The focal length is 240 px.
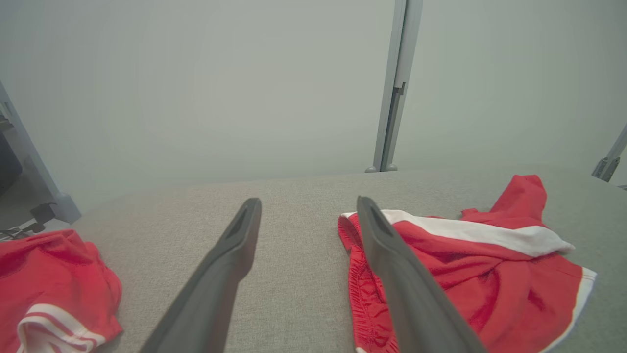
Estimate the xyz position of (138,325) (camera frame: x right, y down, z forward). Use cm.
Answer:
(-16.6, 13.1, 22.1)

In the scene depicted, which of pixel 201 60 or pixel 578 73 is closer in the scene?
pixel 201 60

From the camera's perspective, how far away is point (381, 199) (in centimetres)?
39.8

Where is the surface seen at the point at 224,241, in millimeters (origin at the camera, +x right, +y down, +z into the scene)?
(-29, 18, 79)

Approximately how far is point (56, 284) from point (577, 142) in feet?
4.664

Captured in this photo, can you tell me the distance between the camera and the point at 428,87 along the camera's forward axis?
2.329ft

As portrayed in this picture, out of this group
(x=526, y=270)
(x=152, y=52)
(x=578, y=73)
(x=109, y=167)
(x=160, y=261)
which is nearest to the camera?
(x=526, y=270)

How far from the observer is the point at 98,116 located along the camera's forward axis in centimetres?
59.3

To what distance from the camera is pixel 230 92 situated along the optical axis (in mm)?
627

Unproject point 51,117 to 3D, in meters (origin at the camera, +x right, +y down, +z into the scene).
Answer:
(-0.662, -0.177, 0.572)

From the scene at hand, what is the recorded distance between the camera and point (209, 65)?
58.9 cm

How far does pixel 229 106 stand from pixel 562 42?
1.001m

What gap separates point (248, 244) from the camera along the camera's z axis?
8.1 centimetres

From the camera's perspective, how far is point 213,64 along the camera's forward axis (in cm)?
58.9

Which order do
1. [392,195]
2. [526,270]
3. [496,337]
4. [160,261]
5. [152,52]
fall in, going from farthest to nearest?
[152,52], [392,195], [160,261], [526,270], [496,337]

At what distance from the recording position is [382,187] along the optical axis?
1.443 feet

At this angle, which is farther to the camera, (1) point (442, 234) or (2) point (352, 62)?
(2) point (352, 62)

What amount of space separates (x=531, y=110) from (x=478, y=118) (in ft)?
0.637

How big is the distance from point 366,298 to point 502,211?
0.209 meters

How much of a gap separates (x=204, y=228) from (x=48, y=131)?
0.619m

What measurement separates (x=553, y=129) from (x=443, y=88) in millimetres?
491

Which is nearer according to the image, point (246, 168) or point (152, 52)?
point (152, 52)

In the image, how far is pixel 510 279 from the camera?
0.740 ft
